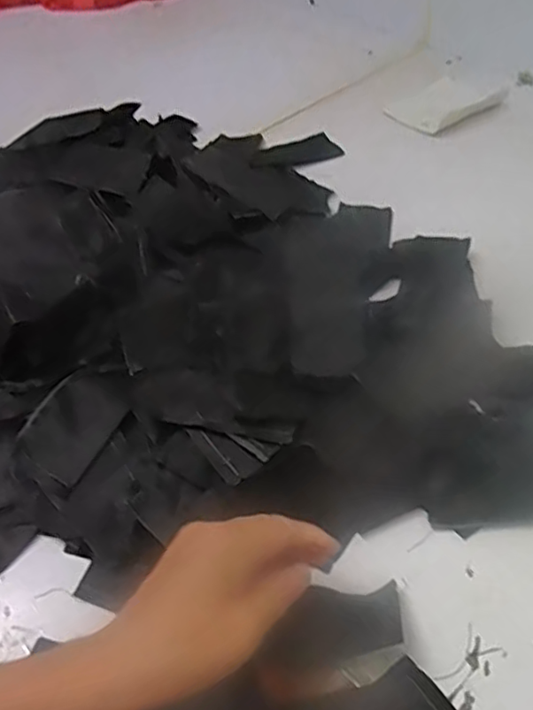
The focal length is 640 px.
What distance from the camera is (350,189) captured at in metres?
0.710

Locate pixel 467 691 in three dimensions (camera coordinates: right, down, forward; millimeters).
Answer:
(119, 200, 365)

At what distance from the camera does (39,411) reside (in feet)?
1.482

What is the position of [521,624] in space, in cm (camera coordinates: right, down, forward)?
(16.0, 17.0, 39.2)

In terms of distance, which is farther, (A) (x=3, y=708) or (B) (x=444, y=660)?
(B) (x=444, y=660)

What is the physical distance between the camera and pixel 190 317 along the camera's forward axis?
18.47 inches

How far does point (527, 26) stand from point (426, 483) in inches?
27.36

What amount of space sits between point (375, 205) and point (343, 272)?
22.1cm

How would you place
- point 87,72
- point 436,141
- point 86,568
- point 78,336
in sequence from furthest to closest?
point 87,72 > point 436,141 > point 78,336 > point 86,568

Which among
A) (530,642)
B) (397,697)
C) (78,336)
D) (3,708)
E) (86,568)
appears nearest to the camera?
(3,708)

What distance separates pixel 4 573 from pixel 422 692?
0.928ft

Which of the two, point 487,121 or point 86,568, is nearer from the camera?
point 86,568

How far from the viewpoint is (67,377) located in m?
0.470

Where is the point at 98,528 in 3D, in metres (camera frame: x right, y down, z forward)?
(-0.114, 0.119, 0.423)

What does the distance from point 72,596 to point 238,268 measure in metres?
0.259

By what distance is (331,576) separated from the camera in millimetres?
416

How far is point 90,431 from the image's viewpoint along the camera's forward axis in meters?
0.449

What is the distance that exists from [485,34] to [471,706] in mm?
831

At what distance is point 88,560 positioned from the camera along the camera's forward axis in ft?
1.411

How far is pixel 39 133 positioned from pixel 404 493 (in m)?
0.535

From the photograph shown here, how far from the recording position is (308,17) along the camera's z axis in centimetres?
106.5

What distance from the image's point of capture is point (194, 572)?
0.276 metres

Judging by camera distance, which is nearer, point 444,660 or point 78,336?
point 444,660
